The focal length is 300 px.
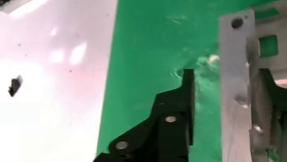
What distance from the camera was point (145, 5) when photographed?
11.92 inches

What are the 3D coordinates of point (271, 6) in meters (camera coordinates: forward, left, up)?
(0.198, -0.090, 0.053)

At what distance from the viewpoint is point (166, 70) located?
27.3 centimetres

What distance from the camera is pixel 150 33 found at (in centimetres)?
29.4

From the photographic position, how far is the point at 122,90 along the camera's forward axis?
31.5cm

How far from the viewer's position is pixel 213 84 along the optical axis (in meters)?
0.23

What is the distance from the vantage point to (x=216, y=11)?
24.2cm

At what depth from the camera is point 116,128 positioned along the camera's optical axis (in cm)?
31.5

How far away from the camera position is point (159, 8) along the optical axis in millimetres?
289

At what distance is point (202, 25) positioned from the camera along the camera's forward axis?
0.25 metres
